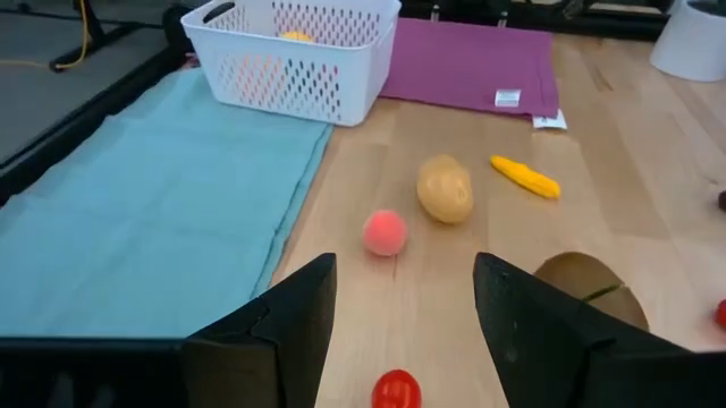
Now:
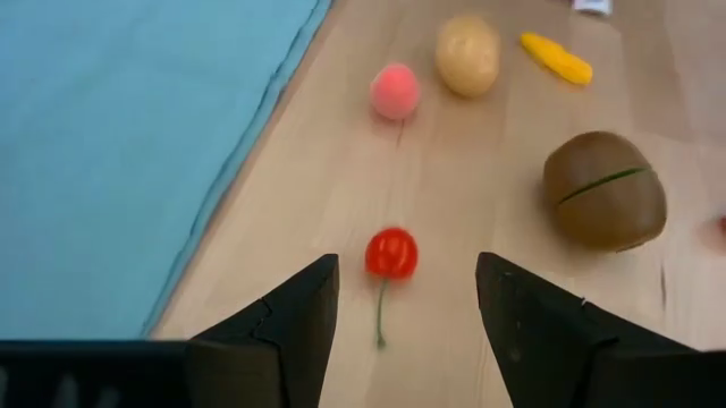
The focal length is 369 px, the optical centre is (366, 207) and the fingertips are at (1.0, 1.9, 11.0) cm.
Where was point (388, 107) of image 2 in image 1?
[381, 246]
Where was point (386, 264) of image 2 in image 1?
out of view
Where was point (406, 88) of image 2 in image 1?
[394, 230]
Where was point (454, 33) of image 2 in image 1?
[430, 172]
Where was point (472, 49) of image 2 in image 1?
[447, 184]
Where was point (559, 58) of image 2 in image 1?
[527, 176]
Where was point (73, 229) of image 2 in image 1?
out of view
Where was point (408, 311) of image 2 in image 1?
out of view
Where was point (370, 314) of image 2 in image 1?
out of view
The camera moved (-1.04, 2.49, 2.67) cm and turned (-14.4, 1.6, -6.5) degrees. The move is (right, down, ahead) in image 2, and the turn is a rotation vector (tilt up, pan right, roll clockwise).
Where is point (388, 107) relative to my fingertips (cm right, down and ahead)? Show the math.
In image 1: (381, 246)
Lens distortion: small
Without the rotation = (381, 246) rotated by (14.4, -1.6, 6.5) degrees = (371, 154)
Shift in y = 154 - 107 = 47 px
Pixels from centre = 154 - 207 = -53 px
Depth = (focal length · move down - pixels from centre · move ahead) / shift = (369 · 2.49 - (-53) · 2.67) / 47 = (918.81 - (-141.51)) / 47 = 1060.32 / 47 = 22.6 cm
Right of the camera = (x - centre x) · depth / focal length = (388 - 366) · 22.6 / 369 = 1.3 cm
Down from the camera = (y - centre y) · depth / focal length = (107 - 207) · 22.6 / 369 = -6.1 cm
From the fingertips = (right, down, depth) - fingertips = (1.3, -6.1, 22.6) - (1.0, 1.9, 11.0) = (0.3, -8.0, 11.6) cm
Would the fingertips close on that exact spot? no
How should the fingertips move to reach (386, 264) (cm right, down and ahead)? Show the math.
In image 1: out of view, so can't triangulate
Estimated depth ≈ 16.8 cm
Right of the camera = (x - centre x) · depth / focal length = (386 - 366) · 16.8 / 369 = 0.9 cm
Down from the camera = (y - centre y) · depth / focal length = (264 - 207) · 16.8 / 369 = 2.6 cm
From the fingertips = (right, down, depth) - fingertips = (0.9, 2.6, 16.8) - (1.0, 1.9, 11.0) = (-0.1, 0.7, 5.8) cm
Would the fingertips close on that exact spot? no
